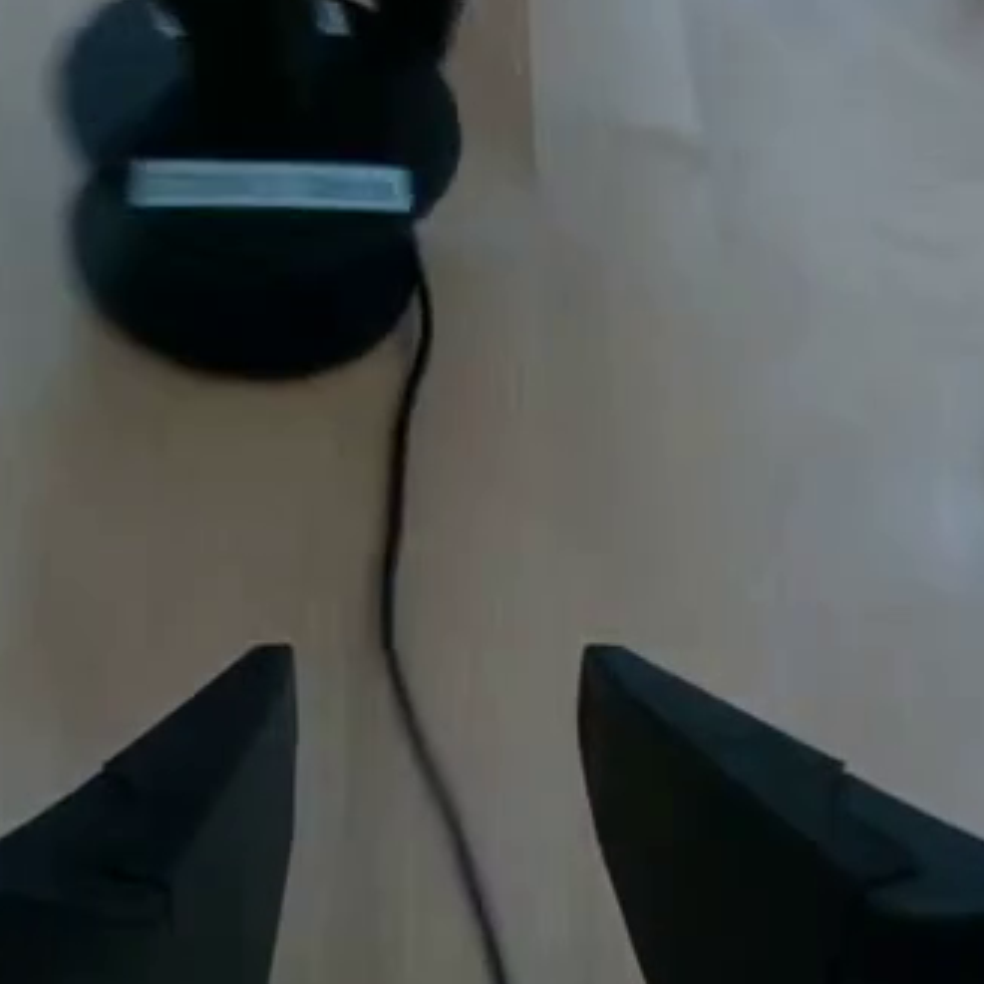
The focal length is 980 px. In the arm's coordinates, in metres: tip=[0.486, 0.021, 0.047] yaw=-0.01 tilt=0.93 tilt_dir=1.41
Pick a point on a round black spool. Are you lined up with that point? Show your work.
Round black spool: pixel (261, 294)
Going straight down, the gripper lands at: (363, 794)
Offset right in the image ~ -0.022 m
Offset up in the image ~ 0.077 m
Image right, in the arm's axes = (cos(yaw), sin(yaw)) = (cos(-0.01), sin(-0.01)) = (1.000, -0.010)
Image up, in the arm's axes = (-sin(yaw), cos(yaw)) = (0.010, 1.000)
Move = offset right * image right + offset up * image up = -0.022 * (1.000, -0.010) + 0.077 * (0.010, 1.000) = (-0.021, 0.077) m
Goal = tip + move = (0.486, 0.021) + (-0.021, 0.077) = (0.465, 0.098) m
Length of the move = sqrt((-0.021)**2 + 0.077**2) = 0.080 m
Lined up (within 0.02 m)? 0.080 >= 0.02, so no
